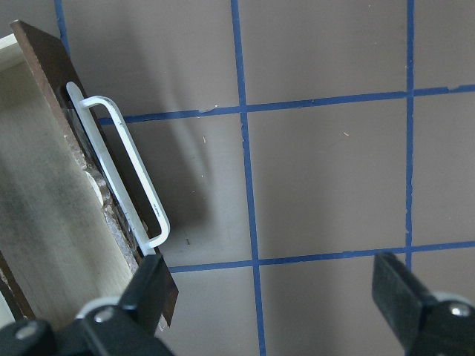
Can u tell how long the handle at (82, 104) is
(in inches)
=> Roughly 6.4 inches at its longest.
